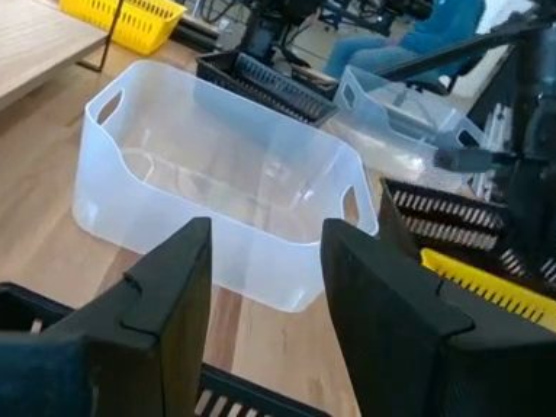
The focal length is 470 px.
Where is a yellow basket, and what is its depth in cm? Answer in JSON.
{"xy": [147, 25], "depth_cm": 61.4}
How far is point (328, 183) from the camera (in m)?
0.408
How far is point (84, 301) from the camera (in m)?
0.266
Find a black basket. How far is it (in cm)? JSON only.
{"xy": [250, 84], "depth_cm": 63.3}
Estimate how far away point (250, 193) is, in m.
0.429
